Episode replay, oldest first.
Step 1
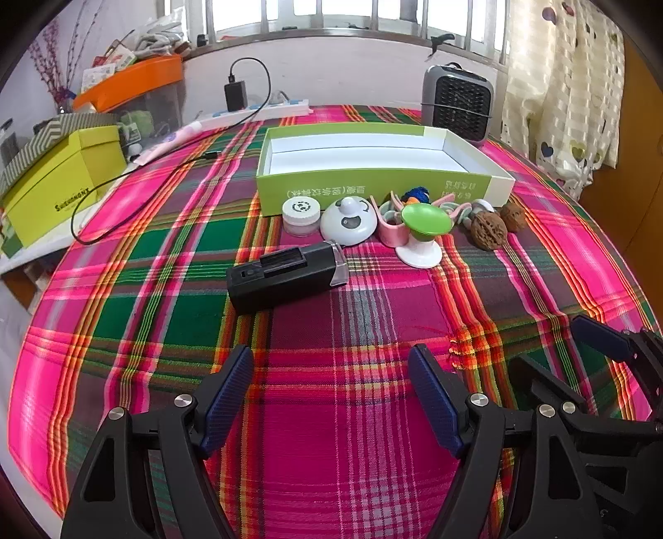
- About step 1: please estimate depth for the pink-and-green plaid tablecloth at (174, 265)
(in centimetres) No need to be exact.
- Approximately 16 centimeters
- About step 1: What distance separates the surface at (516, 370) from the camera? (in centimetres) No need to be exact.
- Approximately 10 centimeters
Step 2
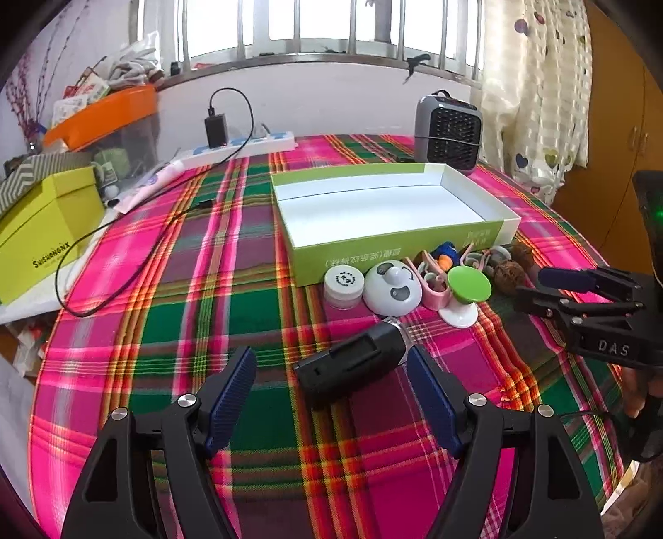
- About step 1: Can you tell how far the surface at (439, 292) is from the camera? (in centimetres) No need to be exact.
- Approximately 15 centimeters
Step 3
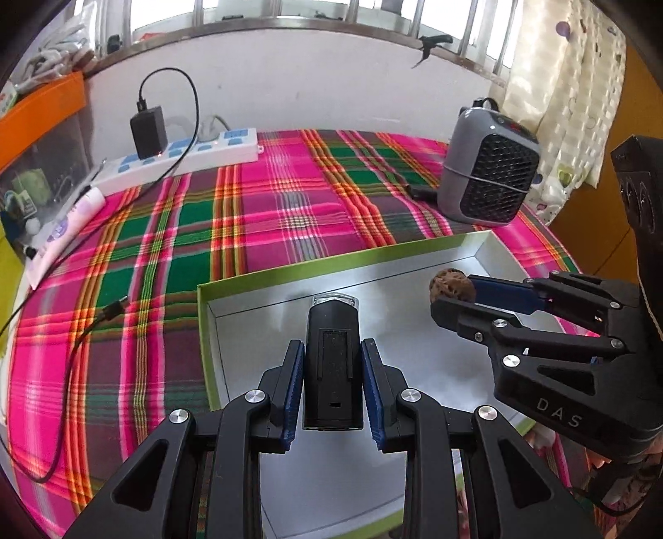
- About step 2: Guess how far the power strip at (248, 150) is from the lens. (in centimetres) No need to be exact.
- Approximately 42 centimeters
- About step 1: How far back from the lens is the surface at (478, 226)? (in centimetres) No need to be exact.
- Approximately 17 centimeters
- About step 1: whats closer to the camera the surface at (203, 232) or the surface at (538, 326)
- The surface at (538, 326)
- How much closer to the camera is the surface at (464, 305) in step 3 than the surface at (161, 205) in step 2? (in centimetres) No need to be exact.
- 18 centimeters
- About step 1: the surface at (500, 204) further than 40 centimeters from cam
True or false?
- False
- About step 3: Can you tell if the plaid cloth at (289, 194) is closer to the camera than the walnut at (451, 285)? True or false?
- False
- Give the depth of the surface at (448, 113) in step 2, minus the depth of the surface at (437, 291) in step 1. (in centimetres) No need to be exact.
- 15 centimeters
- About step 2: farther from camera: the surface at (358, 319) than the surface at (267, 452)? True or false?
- True
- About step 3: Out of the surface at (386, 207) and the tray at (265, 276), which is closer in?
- The tray at (265, 276)
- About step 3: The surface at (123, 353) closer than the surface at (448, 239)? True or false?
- True
